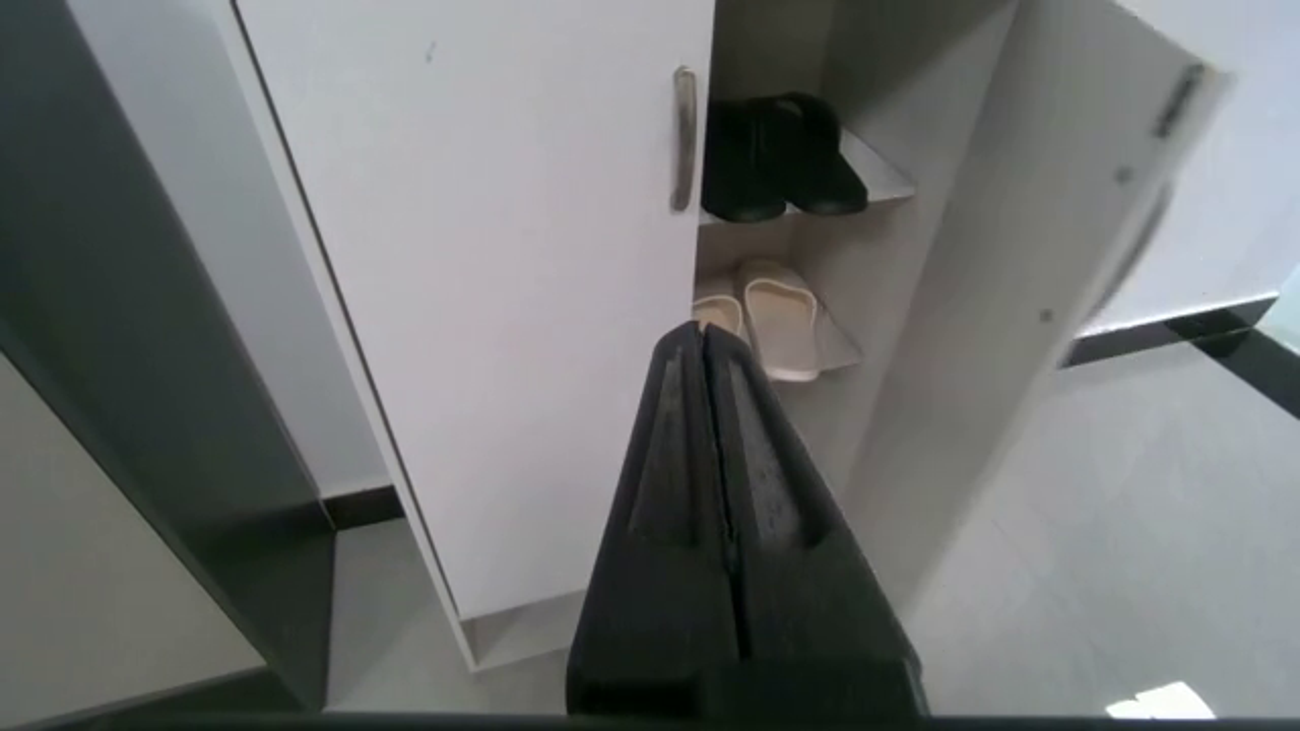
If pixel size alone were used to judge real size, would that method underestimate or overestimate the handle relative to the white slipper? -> overestimate
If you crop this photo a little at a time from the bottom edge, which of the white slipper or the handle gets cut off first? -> the white slipper
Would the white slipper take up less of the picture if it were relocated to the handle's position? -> no
